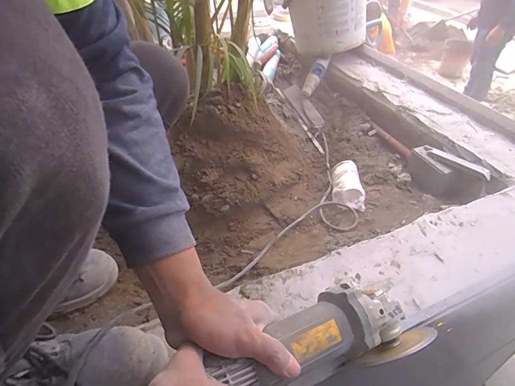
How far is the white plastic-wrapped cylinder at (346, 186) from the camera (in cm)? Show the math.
Edges: (351, 160), (351, 207)
Physical size ≈ 11.6 cm
Apparent size = 207 - 160 = 47 px
Focal length ≈ 350 px
Distance from the camera = focal length · physical size / apparent size = 350 · 11.6 / 47 = 86.4 cm
